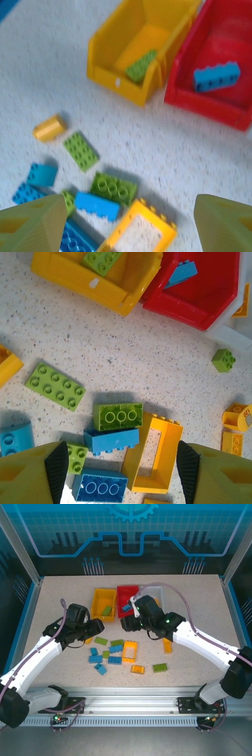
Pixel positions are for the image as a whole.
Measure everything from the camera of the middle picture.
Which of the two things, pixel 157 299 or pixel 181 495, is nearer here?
pixel 157 299

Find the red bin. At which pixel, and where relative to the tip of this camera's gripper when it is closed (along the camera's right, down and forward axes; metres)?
[204,299], offset (0.125, -0.158, 0.231)

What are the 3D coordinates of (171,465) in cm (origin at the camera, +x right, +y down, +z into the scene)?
(6.5, 12.6, 29.4)

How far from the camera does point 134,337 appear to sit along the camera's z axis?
298mm

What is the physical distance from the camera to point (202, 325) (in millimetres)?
318

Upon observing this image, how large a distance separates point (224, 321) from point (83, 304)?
0.214 m

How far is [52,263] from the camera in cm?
20.3

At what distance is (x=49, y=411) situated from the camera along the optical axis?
0.238m

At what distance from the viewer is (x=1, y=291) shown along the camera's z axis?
0.215 metres

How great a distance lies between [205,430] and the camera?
1.214ft

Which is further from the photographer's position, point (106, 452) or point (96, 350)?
point (96, 350)

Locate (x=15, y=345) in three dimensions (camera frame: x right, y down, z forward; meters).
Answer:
(-0.123, -0.036, 0.221)

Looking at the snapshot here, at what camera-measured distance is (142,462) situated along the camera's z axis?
30.2cm

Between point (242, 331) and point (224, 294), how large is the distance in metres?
0.134

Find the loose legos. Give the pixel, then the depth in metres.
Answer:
[117, 416], 0.268 metres

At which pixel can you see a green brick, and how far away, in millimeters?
(101,260), 250 millimeters

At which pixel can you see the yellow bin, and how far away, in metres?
(83, 286), 0.225 metres

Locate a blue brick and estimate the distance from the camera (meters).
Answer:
[181, 273], 0.300 meters

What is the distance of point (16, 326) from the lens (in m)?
0.222

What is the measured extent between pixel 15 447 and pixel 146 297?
0.231 m

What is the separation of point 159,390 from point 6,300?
23.4 cm
